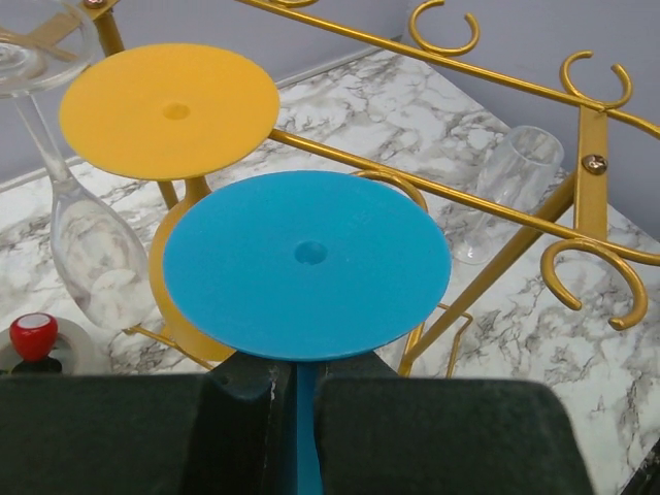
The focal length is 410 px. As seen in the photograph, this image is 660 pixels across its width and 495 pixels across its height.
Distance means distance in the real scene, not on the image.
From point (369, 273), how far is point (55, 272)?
19.30 inches

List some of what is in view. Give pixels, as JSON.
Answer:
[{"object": "orange glass", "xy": [170, 108]}, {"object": "wine glass rack", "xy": [591, 135]}, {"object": "blue wine glass", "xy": [306, 264]}]

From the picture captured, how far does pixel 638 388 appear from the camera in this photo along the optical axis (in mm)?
466

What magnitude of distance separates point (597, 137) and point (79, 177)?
0.588 meters

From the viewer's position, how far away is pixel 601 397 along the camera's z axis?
45.6 cm

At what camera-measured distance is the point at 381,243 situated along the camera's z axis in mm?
109

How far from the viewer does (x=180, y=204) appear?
0.627 ft

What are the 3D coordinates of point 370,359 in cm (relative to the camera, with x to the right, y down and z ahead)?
(0.8, 2.3, 8.7)

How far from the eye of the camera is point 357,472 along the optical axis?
0.096 ft

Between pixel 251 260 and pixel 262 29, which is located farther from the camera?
pixel 262 29

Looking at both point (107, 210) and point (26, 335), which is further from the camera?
point (26, 335)

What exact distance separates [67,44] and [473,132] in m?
0.636

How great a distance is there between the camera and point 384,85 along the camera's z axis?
2.373ft

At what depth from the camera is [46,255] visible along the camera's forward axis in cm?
47.3

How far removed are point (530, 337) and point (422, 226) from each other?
1.455 feet

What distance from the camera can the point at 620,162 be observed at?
61.2cm

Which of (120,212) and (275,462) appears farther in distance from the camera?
(120,212)

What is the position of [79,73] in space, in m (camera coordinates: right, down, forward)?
(-0.098, -0.069, 0.154)
